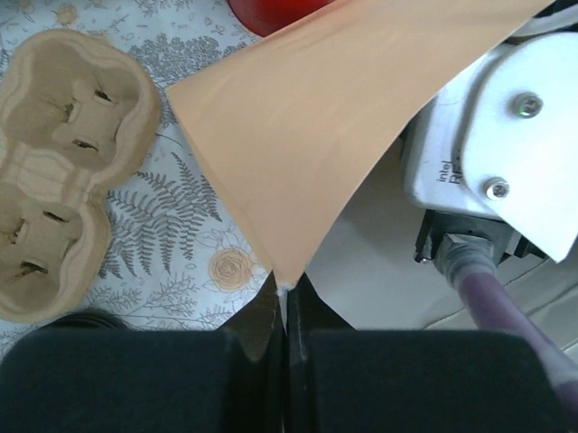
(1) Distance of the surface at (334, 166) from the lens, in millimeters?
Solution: Its depth is about 103 millimeters.
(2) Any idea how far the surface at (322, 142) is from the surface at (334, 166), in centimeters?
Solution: approx 0.9 centimeters
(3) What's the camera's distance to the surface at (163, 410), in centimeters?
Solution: Approximately 3.0 centimeters.
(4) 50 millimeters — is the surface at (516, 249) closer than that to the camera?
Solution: no
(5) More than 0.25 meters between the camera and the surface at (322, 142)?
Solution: no
